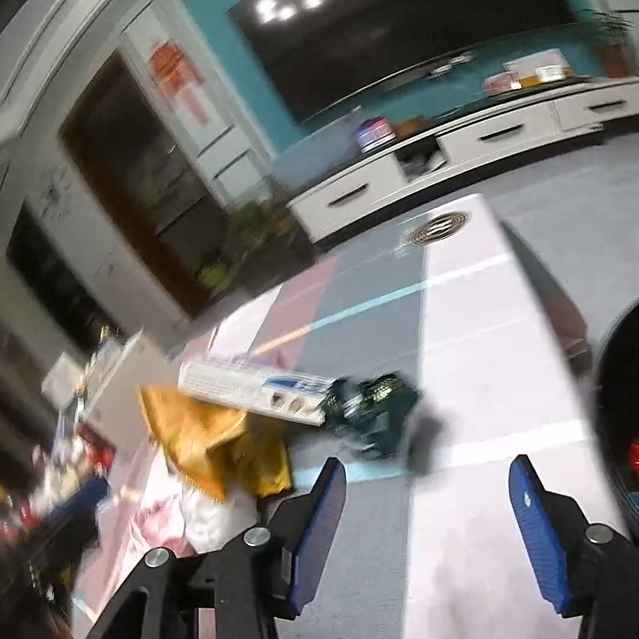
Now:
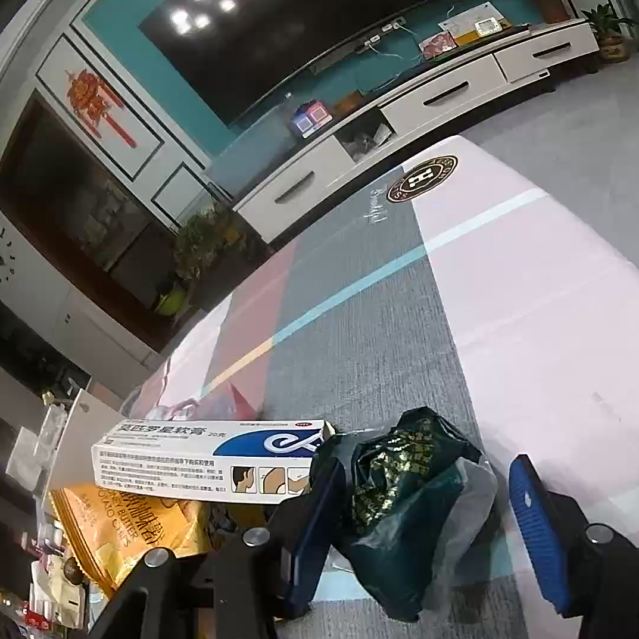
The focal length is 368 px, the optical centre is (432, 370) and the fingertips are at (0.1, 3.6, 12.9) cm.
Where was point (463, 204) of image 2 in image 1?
[463, 254]
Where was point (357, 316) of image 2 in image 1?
[372, 323]
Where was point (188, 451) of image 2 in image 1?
[246, 380]
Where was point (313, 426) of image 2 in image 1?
[327, 380]
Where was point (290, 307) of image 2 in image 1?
[326, 306]
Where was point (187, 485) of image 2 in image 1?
[242, 398]
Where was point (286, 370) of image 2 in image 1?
[315, 349]
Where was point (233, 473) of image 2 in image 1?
[273, 397]
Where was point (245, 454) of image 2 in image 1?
[282, 387]
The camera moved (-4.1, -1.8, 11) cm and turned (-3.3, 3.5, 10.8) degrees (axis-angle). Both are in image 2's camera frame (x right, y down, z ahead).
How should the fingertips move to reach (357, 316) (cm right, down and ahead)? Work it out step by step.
Same point in image 1: (372, 323)
Lens distortion: small
Without the rotation = (372, 323) rotated by (3.3, -3.5, -10.8) degrees = (338, 315)
Shift in x = 338 - 357 = -19 px
Pixels from centre = 338 - 432 = -94 px
Depth = (focal length * move right - pixels from centre * move ahead) / shift = (368 * (-4.1) - (-94) * 11) / (-19) = (-1508.8 - (-1034)) / (-19) = -474.8 / (-19) = 25.0 cm
Right of the camera ≈ -5.2 cm
Down from the camera ≈ -3.8 cm
Offset = (right, down, depth) - fingertips = (-5.2, -3.8, 25.0) - (0.1, 3.6, 12.9) = (-5.3, -7.4, 12.1) cm
Between the fingers? no
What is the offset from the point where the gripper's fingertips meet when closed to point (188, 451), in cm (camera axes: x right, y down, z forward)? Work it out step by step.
Same point in image 1: (246, 380)
Lens distortion: too large to triangulate
Depth by eye ≈ 14.7 cm
Right of the camera ≈ -11.9 cm
Down from the camera ≈ 4.0 cm
Offset = (right, down, depth) - fingertips = (-11.9, 4.0, 14.7) - (0.1, 3.6, 12.9) = (-12.0, 0.4, 1.8) cm
Between the fingers? no
